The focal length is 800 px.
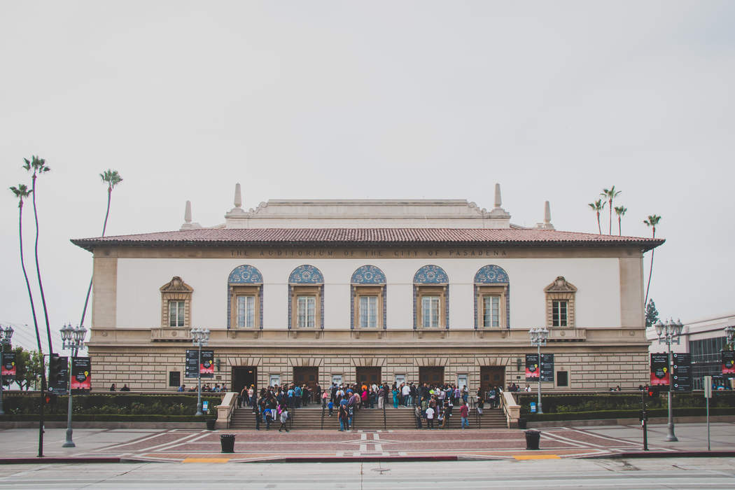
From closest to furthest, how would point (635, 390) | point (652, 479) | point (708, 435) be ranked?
point (652, 479), point (708, 435), point (635, 390)

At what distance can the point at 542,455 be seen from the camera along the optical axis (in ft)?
92.7

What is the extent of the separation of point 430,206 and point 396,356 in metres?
14.7

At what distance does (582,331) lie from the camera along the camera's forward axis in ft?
157

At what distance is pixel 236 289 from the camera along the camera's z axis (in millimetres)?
48594

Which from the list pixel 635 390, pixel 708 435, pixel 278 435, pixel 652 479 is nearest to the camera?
pixel 652 479

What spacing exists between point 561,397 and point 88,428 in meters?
23.7

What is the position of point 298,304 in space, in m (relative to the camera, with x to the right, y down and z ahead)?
(-4.20, 3.60, 48.72)

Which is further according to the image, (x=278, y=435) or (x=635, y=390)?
(x=635, y=390)

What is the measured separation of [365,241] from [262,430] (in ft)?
46.6

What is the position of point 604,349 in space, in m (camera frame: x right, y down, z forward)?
(14.15, 6.25, 47.75)

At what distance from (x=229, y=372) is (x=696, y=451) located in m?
28.0

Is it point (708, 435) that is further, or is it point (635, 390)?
point (635, 390)

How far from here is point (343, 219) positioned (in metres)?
58.4

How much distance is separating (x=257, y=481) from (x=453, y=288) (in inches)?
1102

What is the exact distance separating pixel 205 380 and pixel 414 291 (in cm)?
1356

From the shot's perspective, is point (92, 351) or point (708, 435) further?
point (92, 351)

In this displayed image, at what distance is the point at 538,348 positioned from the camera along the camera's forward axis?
41.0 meters

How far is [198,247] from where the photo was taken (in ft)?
160

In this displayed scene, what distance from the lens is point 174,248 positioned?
48844mm

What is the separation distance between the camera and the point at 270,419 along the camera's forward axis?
128 feet

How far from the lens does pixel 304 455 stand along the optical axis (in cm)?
2880

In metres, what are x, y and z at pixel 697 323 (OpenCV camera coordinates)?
(31.24, 7.45, 75.69)
